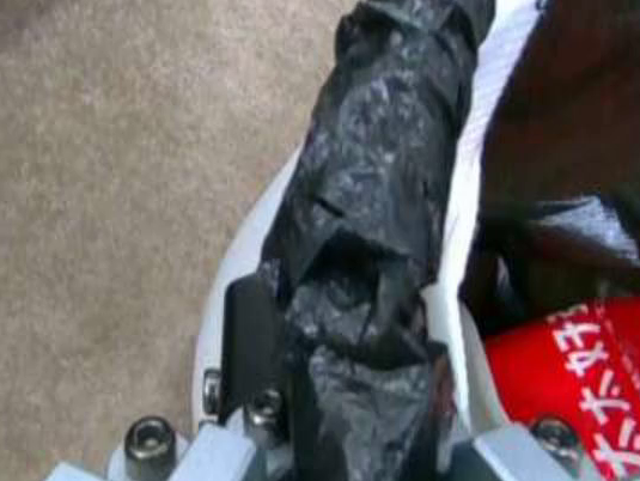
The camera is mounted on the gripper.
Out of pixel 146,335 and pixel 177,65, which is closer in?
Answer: pixel 146,335
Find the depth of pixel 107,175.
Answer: around 42.6 cm
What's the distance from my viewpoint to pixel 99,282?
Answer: around 39.6 cm
